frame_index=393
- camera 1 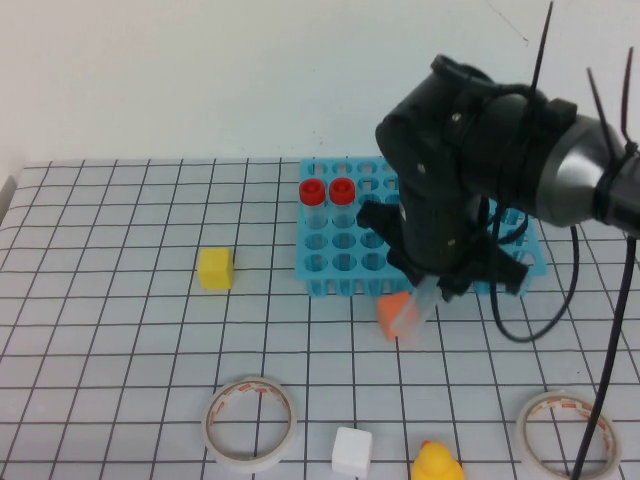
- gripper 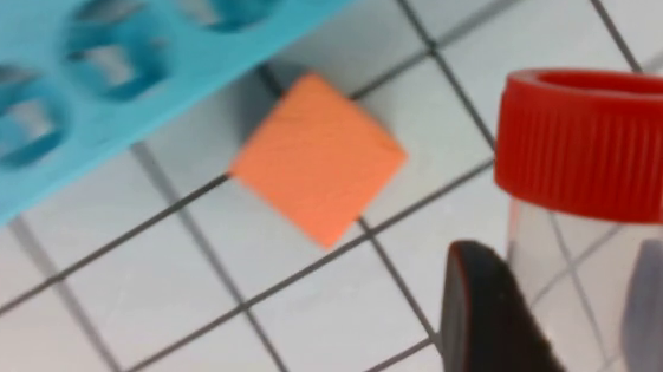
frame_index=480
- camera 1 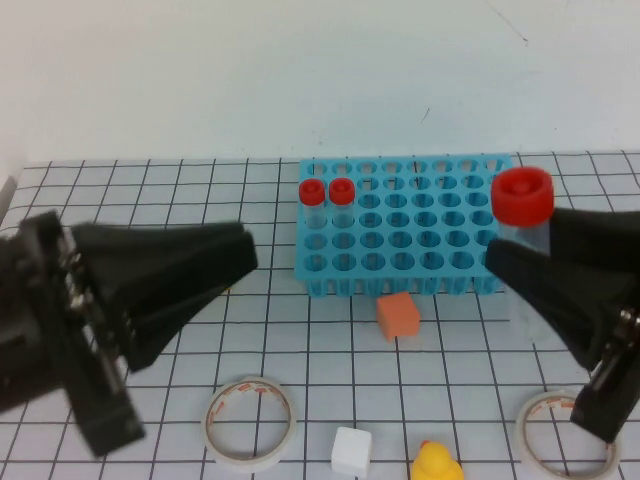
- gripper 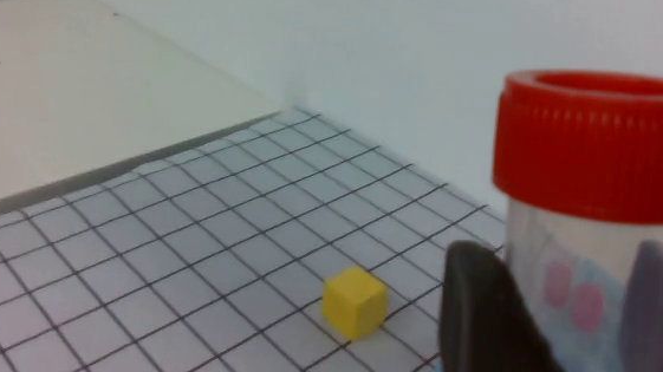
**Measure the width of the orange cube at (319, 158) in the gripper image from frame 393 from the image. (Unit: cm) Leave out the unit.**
3.6

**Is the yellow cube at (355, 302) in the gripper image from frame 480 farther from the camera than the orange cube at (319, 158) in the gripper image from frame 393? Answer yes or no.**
yes

